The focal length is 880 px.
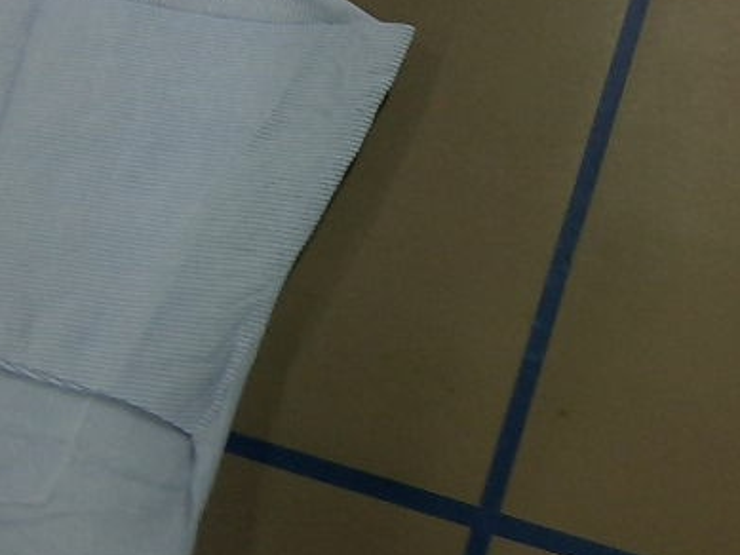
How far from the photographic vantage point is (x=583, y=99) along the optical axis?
17.16 inches

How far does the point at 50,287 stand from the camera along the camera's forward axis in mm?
442

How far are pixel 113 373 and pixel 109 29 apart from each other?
0.579 feet

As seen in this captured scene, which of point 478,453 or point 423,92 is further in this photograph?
point 423,92

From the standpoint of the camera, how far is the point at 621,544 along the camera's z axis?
400 mm

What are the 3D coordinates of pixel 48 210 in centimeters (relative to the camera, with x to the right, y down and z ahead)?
(-15.7, -3.4, 44.9)

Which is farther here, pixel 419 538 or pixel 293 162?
pixel 293 162

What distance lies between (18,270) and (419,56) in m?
0.224

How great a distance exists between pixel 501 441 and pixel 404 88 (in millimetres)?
182

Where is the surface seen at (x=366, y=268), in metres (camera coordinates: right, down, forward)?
(-0.002, -0.004, 0.432)

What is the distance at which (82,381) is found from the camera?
43.2 cm

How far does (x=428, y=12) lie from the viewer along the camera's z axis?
45.1cm

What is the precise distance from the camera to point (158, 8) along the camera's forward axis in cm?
46.3

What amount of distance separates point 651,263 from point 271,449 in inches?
7.96

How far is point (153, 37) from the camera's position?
46.0 centimetres

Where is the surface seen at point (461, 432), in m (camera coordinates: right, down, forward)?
(0.043, 0.073, 0.415)

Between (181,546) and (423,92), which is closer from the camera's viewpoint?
(181,546)

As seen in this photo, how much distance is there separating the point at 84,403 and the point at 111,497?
0.045m

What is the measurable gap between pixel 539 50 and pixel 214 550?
0.289 metres

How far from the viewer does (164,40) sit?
459mm

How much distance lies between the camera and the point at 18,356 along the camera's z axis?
0.438m
